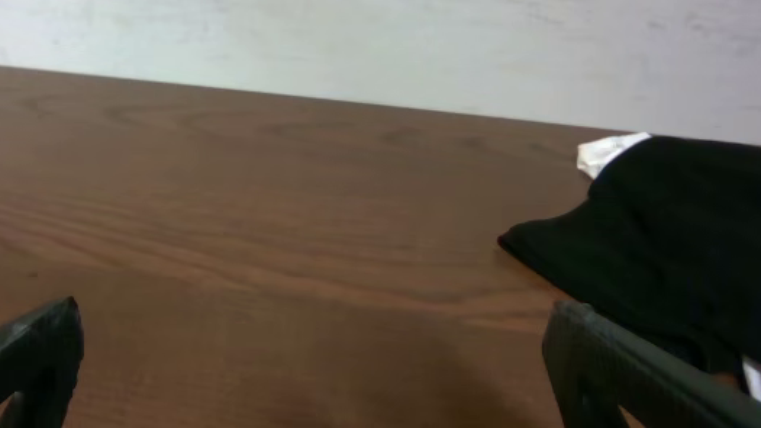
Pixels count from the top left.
Q: How far to go forward till I'm level with the dark cloth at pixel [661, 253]?
A) 0.22 m B) 0.43 m
A: A
Q: Where does the dark cloth sit, left or right, with respect to the gripper?
A) right B) left
A: A
